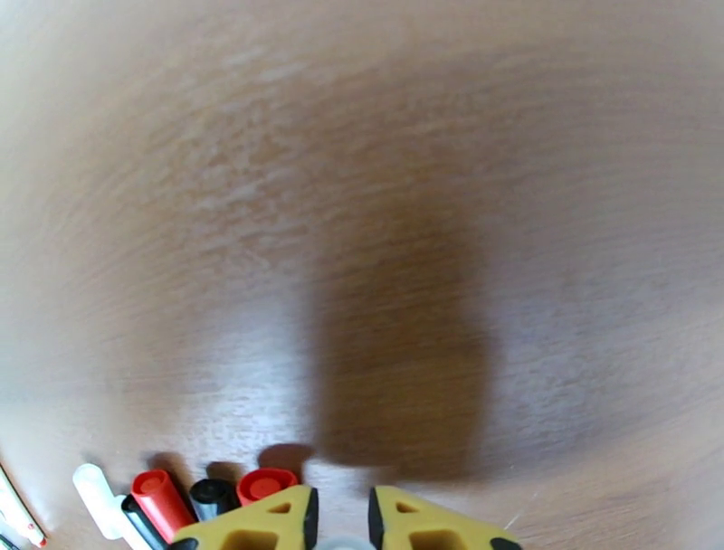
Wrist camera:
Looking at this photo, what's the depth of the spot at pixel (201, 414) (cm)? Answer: Approximately 10.6 cm
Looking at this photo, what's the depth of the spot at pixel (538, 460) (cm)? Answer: Approximately 9.4 cm
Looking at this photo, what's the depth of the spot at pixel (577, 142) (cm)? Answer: Approximately 7.0 cm
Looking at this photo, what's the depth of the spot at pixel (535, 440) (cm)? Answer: Approximately 9.2 cm
